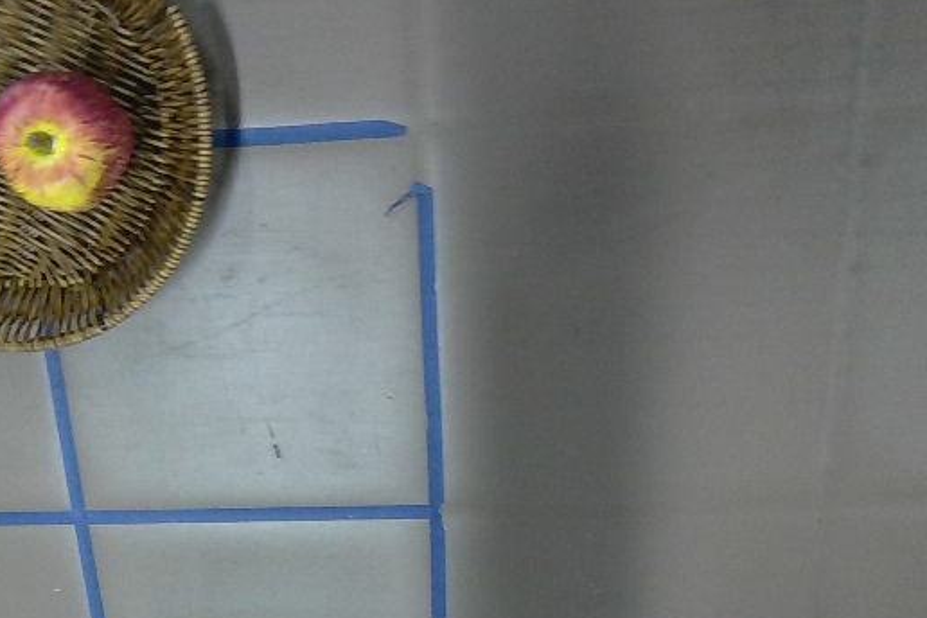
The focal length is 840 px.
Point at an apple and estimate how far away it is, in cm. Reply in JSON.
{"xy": [61, 142], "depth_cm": 41.8}
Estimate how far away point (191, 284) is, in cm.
50.6
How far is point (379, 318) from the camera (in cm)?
50.6
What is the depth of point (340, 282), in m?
0.501
